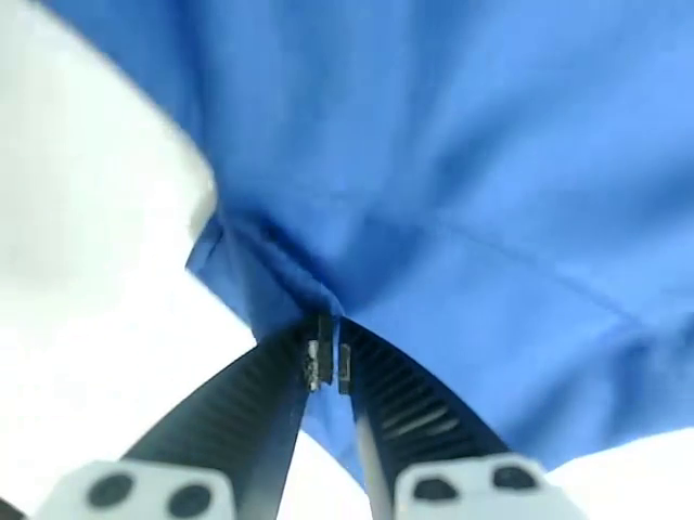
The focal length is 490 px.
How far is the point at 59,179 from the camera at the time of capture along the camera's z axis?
0.120m

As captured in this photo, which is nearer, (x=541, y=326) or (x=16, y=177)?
(x=16, y=177)

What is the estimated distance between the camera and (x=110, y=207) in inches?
4.88

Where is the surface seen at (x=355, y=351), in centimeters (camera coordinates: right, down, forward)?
(-0.1, 2.2, 11.8)

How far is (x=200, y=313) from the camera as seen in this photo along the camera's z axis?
0.141 m

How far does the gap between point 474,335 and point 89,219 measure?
11.3 cm

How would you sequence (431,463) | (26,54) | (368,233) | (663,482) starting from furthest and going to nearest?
(663,482), (368,233), (26,54), (431,463)

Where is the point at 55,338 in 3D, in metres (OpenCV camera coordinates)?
(-0.092, 0.024, 0.150)

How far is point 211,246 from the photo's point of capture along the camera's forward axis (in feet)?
0.429

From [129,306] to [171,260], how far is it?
22 millimetres

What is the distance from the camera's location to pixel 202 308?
14.1cm

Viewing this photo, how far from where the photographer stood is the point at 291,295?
0.138 metres

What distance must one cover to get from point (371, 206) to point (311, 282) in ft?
0.090

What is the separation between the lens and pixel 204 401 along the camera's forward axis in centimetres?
9.7

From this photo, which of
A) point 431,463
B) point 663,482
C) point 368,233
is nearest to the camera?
point 431,463

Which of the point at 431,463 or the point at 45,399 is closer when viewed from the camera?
the point at 431,463

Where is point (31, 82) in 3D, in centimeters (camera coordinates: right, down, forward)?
(-7.2, -3.9, 10.8)

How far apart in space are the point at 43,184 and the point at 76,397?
0.259 feet

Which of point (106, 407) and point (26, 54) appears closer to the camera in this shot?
point (26, 54)

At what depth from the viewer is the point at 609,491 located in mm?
169

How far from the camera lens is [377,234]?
0.445 feet

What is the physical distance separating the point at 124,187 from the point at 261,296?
0.044 m
